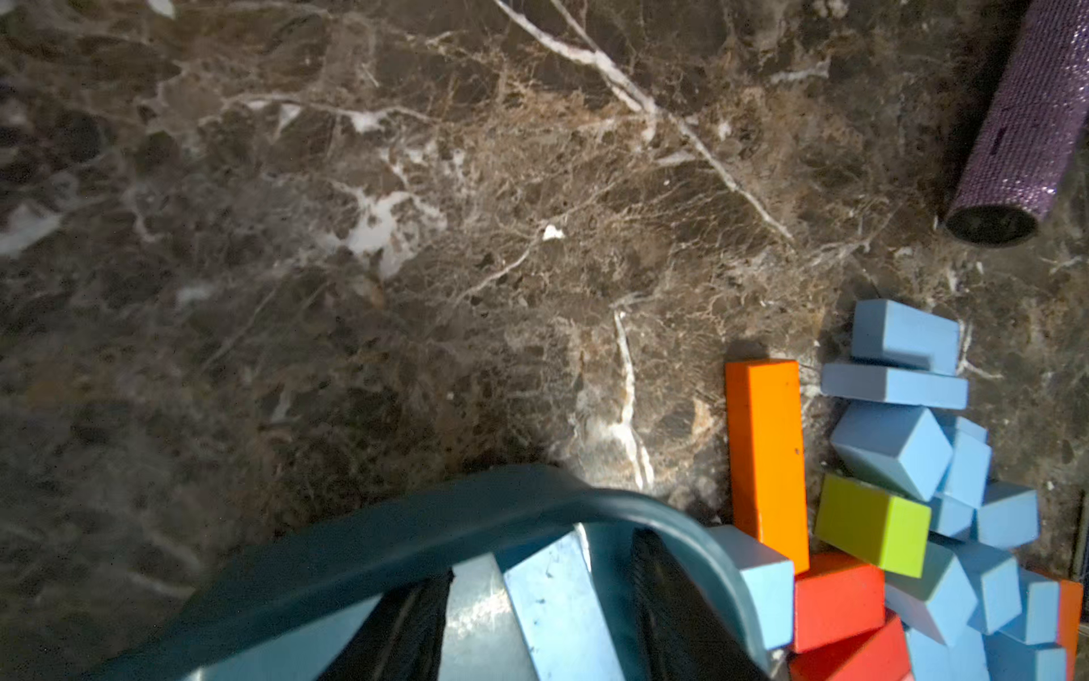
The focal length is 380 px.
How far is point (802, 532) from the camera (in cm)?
17.1
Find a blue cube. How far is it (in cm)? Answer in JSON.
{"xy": [860, 381], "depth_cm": 18.0}
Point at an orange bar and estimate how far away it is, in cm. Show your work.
Location: (762, 384)
Endpoints: (730, 469), (803, 465)
Span in the image = √((803 - 730)² + (469 - 465)²) = 73 px
True span ≈ 3.2 cm
Distance = focal length × true span / span in the image = 380 × 3.2 / 73 = 16.7 cm
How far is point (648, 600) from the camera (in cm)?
8.2
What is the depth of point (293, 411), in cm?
12.3
